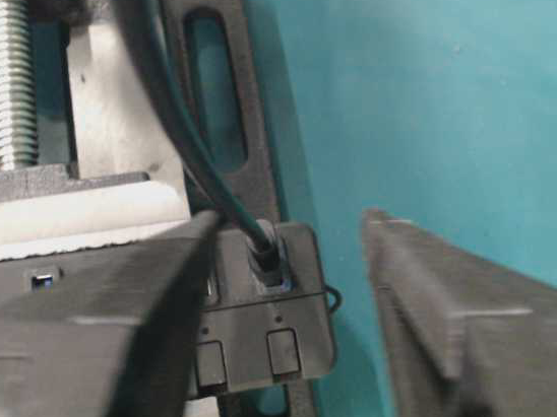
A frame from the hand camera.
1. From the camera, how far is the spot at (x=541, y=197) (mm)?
261 mm.
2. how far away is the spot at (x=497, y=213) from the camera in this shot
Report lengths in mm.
258 mm.
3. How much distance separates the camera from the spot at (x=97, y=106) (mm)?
227 mm.
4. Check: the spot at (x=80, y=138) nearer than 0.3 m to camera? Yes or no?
Yes.
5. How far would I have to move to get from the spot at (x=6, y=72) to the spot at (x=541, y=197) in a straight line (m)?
0.201 m.
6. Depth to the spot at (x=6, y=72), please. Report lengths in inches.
8.3 in.
